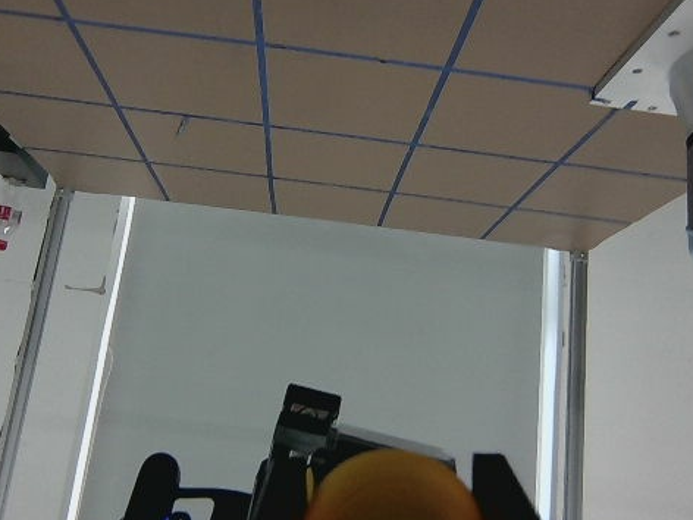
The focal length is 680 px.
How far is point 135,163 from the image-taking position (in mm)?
1311

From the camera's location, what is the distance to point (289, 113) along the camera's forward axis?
1.031 m

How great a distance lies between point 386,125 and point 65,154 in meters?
0.658

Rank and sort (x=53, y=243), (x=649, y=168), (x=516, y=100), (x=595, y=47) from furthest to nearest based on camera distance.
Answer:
(x=53, y=243)
(x=649, y=168)
(x=516, y=100)
(x=595, y=47)

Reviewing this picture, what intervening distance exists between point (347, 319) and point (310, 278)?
212 mm

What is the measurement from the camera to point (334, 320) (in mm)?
2603

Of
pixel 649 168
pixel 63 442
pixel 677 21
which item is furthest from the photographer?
pixel 63 442

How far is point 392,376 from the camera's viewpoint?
2.570 meters

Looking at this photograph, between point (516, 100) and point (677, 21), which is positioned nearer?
point (677, 21)

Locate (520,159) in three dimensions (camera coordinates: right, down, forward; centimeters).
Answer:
(28.4, -16.4, 111.6)

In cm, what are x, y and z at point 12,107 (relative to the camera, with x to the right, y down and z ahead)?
(-54.9, -25.0, 111.1)

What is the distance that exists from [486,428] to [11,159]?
1.864 metres

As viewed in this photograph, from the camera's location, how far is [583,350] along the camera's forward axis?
1468mm

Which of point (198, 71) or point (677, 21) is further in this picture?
point (198, 71)

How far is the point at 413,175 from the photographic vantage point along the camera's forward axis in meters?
1.233

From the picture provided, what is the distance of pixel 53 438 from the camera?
246.3 centimetres

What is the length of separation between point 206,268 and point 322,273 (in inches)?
17.59

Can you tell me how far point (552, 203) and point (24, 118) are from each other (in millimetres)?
959

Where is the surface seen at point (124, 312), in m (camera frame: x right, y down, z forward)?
(-0.840, 0.197, 2.573)

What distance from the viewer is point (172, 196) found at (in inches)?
58.55

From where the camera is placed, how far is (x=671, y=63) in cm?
78.4

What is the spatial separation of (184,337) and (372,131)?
170.3 cm

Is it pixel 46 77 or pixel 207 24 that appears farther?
pixel 46 77
